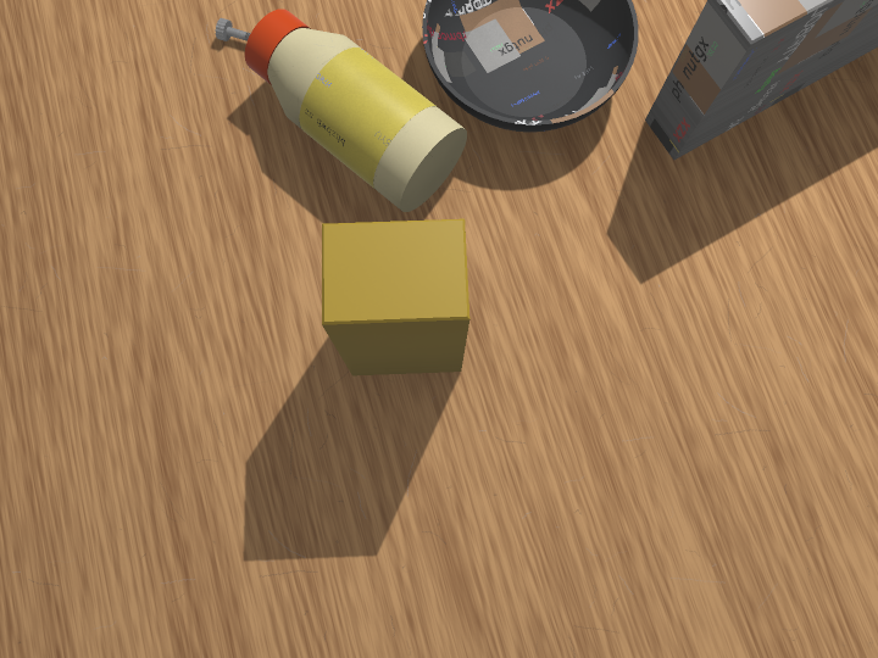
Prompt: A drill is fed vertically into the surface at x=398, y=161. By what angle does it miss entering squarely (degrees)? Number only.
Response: 36

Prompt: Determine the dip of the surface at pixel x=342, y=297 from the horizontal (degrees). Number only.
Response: 0

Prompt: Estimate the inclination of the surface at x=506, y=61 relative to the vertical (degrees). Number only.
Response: 90

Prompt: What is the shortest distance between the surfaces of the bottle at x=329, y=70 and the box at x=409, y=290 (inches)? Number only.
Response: 1.3

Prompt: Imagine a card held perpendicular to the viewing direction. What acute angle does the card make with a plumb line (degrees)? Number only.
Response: 76

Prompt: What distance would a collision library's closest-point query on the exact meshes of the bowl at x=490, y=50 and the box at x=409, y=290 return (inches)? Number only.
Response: 2.8

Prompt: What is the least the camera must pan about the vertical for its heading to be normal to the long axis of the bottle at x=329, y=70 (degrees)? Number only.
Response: 41

